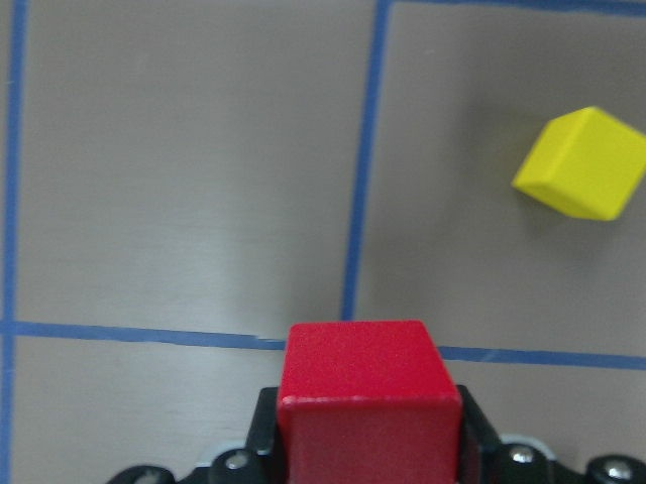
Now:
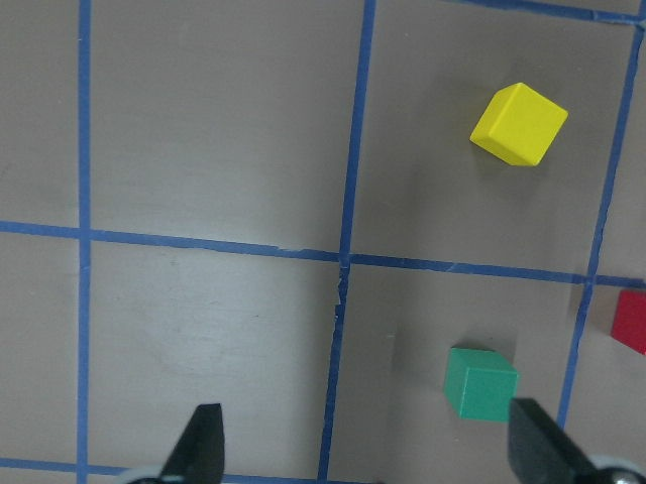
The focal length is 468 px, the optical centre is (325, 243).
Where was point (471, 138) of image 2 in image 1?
[515, 184]
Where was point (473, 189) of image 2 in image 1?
[519, 249]
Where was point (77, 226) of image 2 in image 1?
[1, 318]
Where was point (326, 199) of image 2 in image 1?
[321, 270]
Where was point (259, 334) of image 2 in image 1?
hidden
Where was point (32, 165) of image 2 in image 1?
out of view
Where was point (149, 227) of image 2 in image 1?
[93, 315]
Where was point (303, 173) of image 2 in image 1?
[289, 238]
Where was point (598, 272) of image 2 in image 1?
out of view
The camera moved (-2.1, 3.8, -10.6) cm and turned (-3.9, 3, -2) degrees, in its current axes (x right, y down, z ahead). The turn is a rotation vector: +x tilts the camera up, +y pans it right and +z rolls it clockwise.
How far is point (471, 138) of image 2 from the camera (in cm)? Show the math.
In image 1: (515, 184)
Lens distortion: small
With the camera's turn undone = (515, 184) rotated by (3.9, -3, 2) degrees = (491, 159)
Shift in y = 159 - 138 = 21 px
Pixels from centre = 159 - 243 = -84 px
Depth = (focal length * move down - pixels from centre * move ahead) / shift = (468 * 3.8 - (-84) * (-10.6)) / 21 = (1778.4 - 890.4) / 21 = 888 / 21 = 42.3 cm
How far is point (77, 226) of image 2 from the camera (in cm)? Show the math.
In image 1: (1, 318)
Lens distortion: small
With the camera's turn undone = (1, 318) rotated by (3.9, -3, 2) degrees = (-36, 276)
Shift in x = -36 - 77 = -113 px
Pixels from centre = -36 - 325 = -361 px
Depth = (focal length * move right - pixels from centre * move ahead) / shift = (468 * (-2.1) - (-361) * (-10.6)) / (-113) = (-982.8 - 3826.6) / (-113) = -4809.4 / (-113) = 42.6 cm
